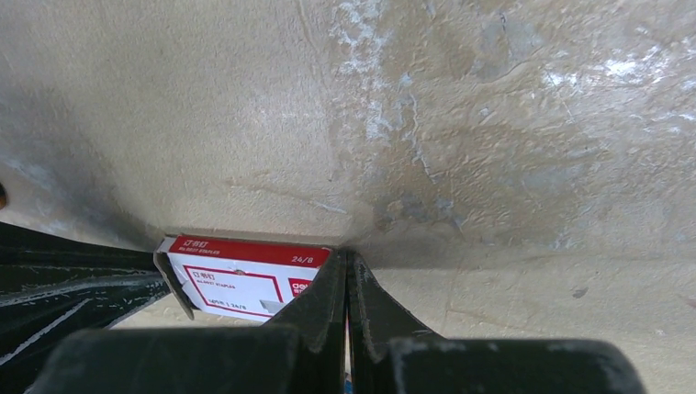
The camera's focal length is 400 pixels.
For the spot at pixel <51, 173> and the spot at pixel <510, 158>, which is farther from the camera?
the spot at pixel <51, 173>

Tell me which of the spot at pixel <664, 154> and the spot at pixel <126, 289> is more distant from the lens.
the spot at pixel <126, 289>

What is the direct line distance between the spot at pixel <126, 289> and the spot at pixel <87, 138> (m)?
about 0.061 m

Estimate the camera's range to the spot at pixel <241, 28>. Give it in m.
about 0.107 m

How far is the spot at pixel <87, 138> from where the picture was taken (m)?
about 0.148 m

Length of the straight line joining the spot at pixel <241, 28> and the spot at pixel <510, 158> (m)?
about 0.080 m

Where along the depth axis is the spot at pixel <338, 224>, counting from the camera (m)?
about 0.141 m

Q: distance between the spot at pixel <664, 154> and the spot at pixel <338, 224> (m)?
about 0.094 m

